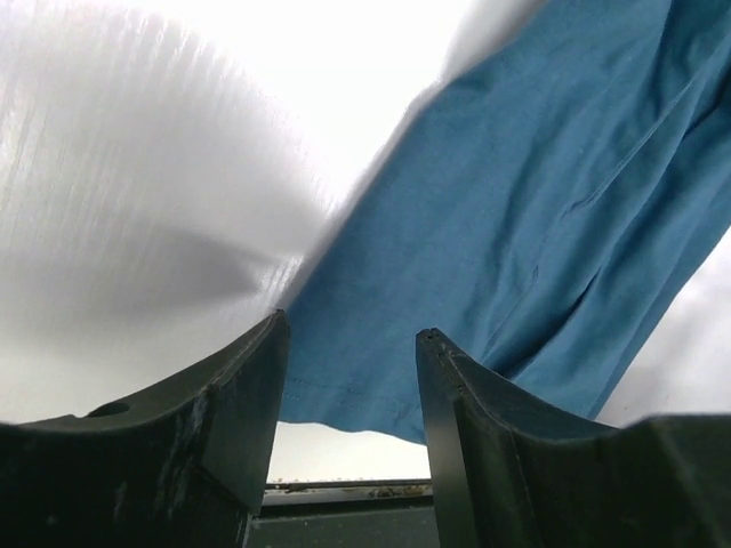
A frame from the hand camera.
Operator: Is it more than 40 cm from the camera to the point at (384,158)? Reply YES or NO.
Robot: NO
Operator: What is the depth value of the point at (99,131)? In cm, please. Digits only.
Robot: 11.9
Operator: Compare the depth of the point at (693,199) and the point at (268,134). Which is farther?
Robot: point at (693,199)
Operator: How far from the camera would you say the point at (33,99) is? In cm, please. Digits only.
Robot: 11.0
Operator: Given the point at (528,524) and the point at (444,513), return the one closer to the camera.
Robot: point at (528,524)
